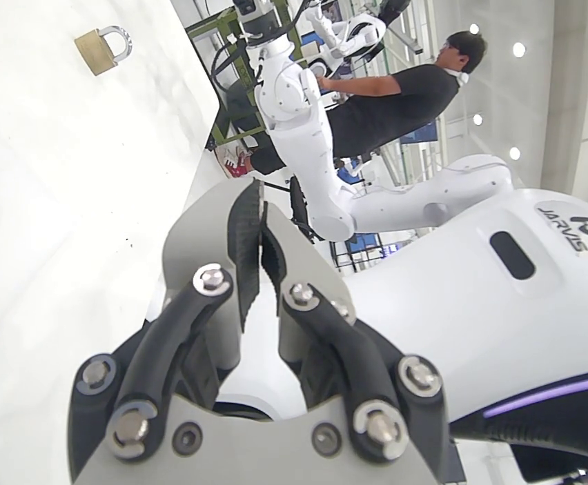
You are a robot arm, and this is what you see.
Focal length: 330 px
[INFO] the surface at (272, 382) range from camera (inches): 16.2
[INFO] the surface at (281, 260) range from camera (inches): 4.1
[INFO] the surface at (101, 207) range from camera (inches): 13.3
[INFO] the surface at (453, 145) range from camera (inches): 217.4
[INFO] the surface at (38, 19) range from camera (inches): 11.4
